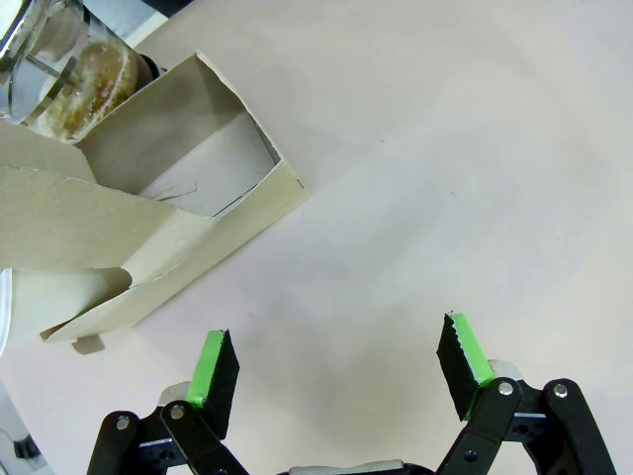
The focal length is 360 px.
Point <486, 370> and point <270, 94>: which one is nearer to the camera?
Point <486, 370>.

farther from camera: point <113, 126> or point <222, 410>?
Point <113, 126>.

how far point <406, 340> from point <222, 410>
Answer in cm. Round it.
15 cm.

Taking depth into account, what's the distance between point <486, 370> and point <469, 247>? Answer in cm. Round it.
14 cm.

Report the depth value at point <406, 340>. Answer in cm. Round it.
23 cm.

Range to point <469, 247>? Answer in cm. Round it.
23 cm.

